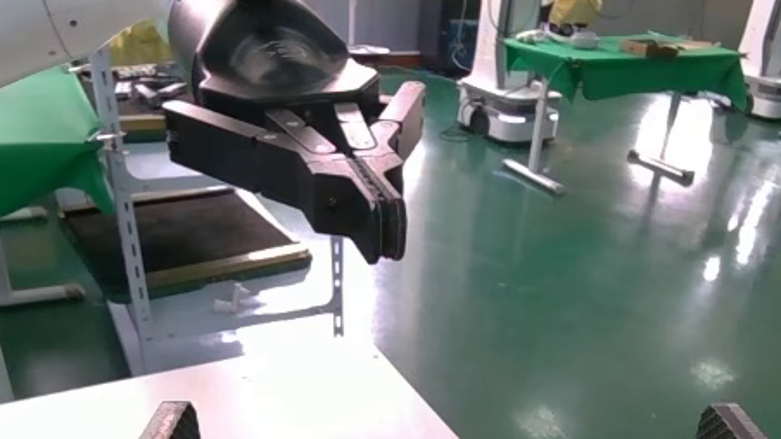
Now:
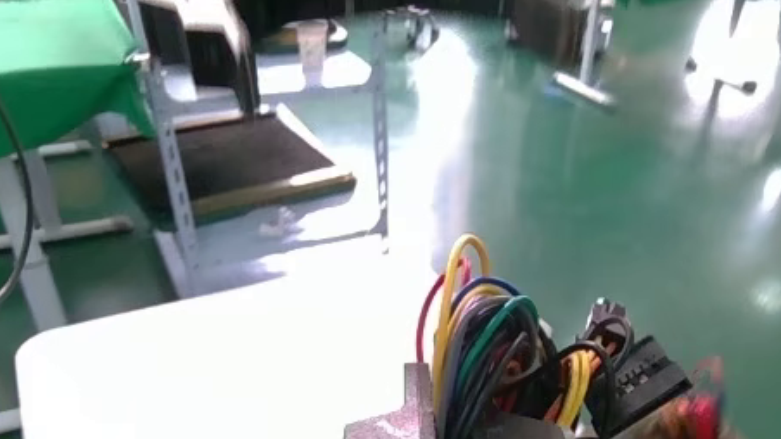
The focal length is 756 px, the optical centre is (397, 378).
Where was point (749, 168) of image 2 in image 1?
[687, 254]
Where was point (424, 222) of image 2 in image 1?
[377, 297]
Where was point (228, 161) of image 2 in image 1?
[186, 235]
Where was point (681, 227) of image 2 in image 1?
[625, 308]
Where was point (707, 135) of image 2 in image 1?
[648, 222]
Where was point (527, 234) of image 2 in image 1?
[478, 312]
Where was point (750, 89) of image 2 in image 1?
[688, 179]
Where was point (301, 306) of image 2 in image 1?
[253, 385]
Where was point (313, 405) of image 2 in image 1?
out of view
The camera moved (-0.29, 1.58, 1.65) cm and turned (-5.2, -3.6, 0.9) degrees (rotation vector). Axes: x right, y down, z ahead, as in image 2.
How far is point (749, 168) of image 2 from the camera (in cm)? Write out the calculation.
In image 1: (687, 254)
Lens distortion: small
Without the rotation = (687, 254) rotated by (5.2, 3.6, -0.9) degrees = (747, 173)
Shift in y = 173 - 168 = 5 px, too small to triangulate
Depth ≈ 260.3 cm
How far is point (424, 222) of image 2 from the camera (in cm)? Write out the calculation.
In image 1: (377, 297)
Lens distortion: small
Without the rotation = (377, 297) rotated by (5.2, 3.6, -0.9) degrees = (423, 227)
Shift in y = 227 - 222 = 5 px, too small to triangulate
Depth ≈ 240.4 cm
